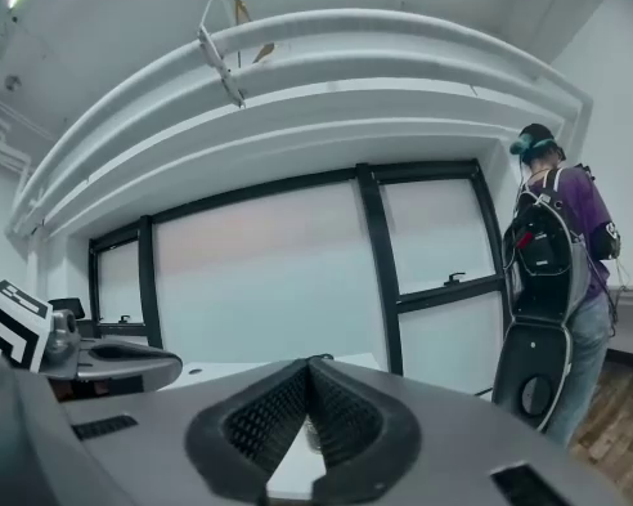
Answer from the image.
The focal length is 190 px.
the spot at <256, 198> camera depth:
1.29 m
the spot at <308, 196> depth from viewpoint:
1.28 m
viewer distance to the spot at <260, 259>:
1.24 m
